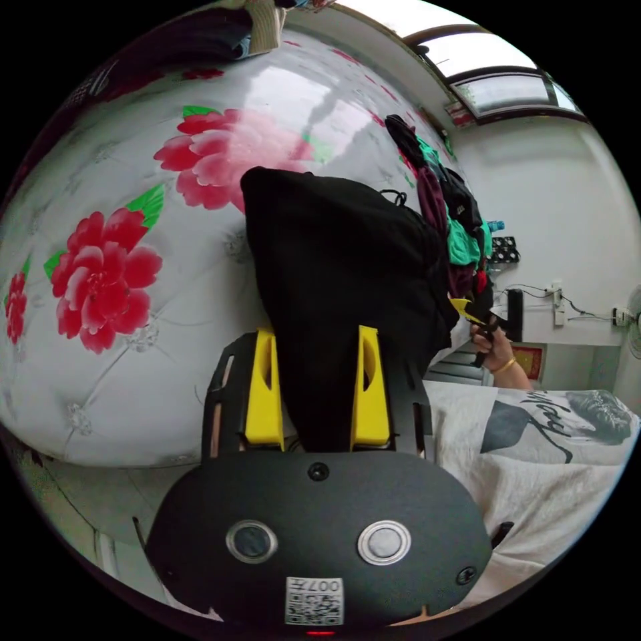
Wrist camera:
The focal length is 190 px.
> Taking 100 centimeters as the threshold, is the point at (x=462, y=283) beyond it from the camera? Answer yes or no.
No.
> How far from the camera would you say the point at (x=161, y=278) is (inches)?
5.8 inches.
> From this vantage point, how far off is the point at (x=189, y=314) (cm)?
16.5 centimeters.
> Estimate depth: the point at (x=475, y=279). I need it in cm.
70.3 centimeters.
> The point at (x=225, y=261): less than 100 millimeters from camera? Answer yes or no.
No.
